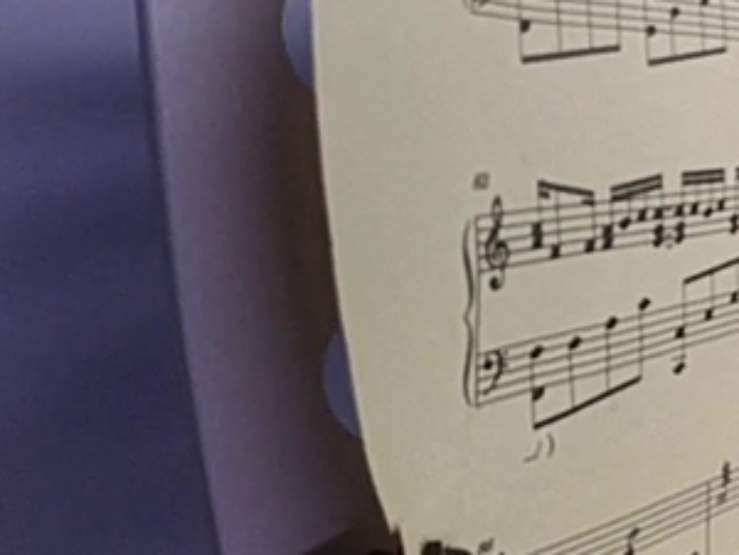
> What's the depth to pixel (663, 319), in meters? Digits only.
0.116
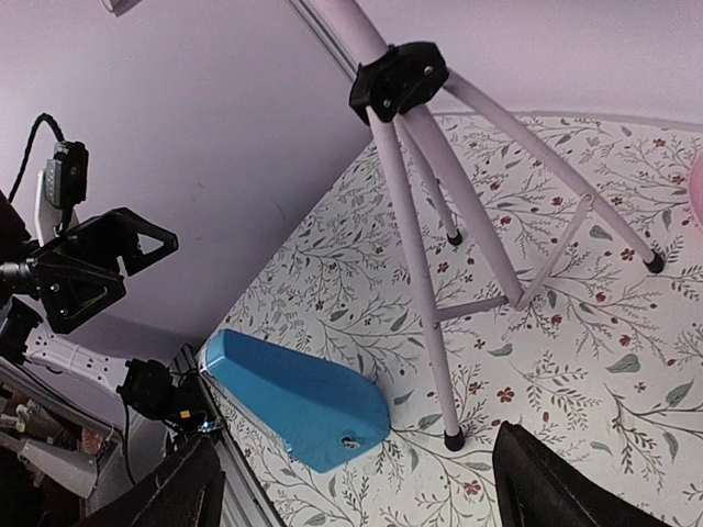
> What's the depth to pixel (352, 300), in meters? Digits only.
0.549
